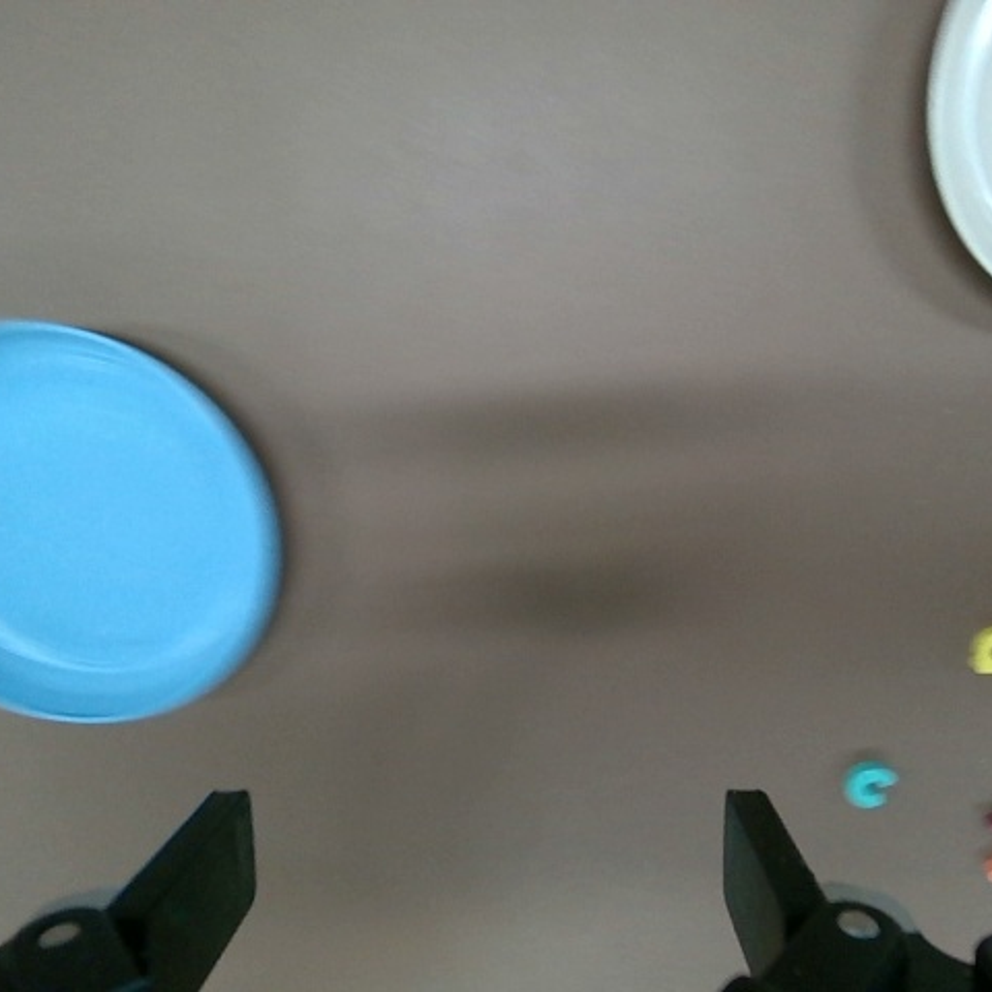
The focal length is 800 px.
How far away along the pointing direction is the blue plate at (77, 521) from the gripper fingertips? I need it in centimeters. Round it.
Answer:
The remaining forward travel before the fingers are even with the blue plate at (77, 521) is 23 cm.
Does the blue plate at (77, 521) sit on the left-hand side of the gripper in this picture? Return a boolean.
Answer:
True
